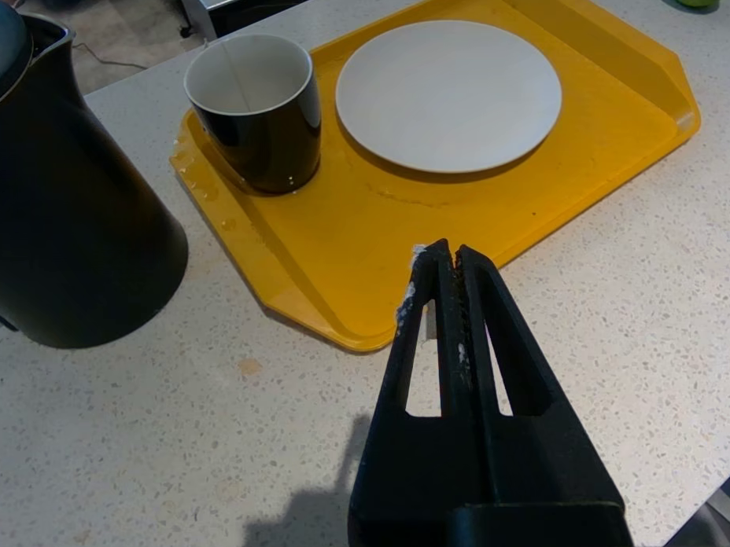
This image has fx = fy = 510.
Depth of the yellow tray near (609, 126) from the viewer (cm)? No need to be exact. 47 cm.
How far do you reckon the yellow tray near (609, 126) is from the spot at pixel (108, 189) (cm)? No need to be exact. 42 cm.
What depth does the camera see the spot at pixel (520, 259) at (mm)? 400 mm.
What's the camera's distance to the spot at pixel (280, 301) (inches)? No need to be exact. 14 in.
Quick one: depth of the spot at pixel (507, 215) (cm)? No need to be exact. 42 cm.
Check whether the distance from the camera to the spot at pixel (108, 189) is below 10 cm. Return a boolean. False
